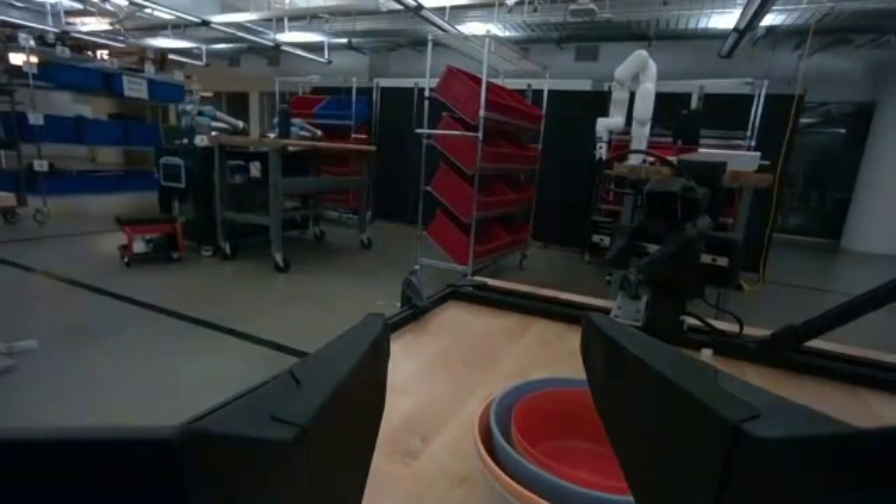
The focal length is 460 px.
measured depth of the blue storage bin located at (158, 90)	448.2cm.
